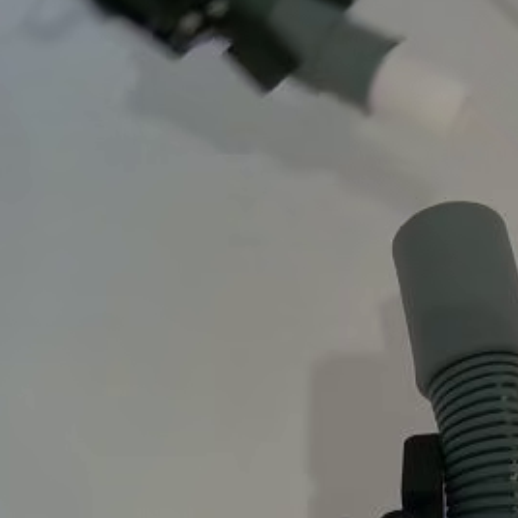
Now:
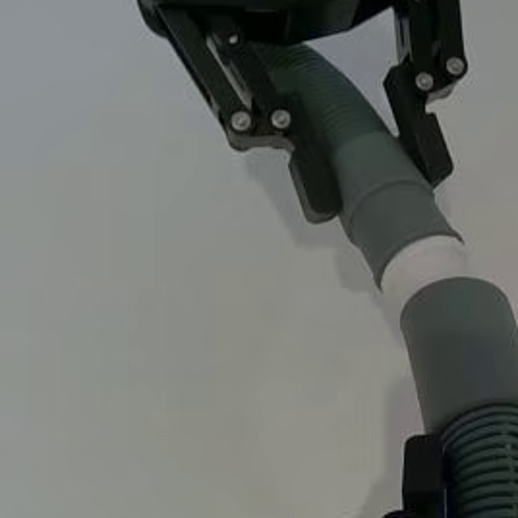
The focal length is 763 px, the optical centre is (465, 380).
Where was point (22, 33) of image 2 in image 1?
out of view
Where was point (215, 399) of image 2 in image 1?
out of view
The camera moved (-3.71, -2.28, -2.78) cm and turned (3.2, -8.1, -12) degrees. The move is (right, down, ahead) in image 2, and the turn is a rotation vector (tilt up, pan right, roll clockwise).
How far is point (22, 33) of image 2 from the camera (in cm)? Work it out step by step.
In image 1: out of view, so can't triangulate
Depth by eye ≈ 36.1 cm
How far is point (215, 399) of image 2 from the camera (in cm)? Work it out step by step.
In image 1: out of view, so can't triangulate
Depth by eye ≈ 28.5 cm
